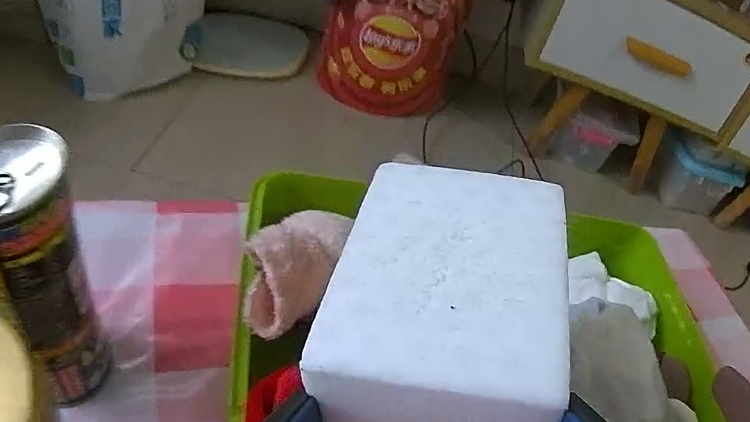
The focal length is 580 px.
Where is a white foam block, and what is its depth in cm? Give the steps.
Position in the image: (439, 334)
Edges: (324, 295), (568, 326)
Size in the image = √((568 - 324)² + (326 - 295)²) = 246 px
Real size ≈ 5.7 cm
Depth = focal length · real size / size in the image = 580 · 5.7 / 246 = 13.4 cm
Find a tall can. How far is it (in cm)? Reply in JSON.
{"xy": [3, 190], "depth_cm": 15.5}
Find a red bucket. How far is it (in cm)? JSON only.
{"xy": [395, 22], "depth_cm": 87.6}
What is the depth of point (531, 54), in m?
0.873
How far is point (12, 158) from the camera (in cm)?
16.4
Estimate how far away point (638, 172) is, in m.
1.048
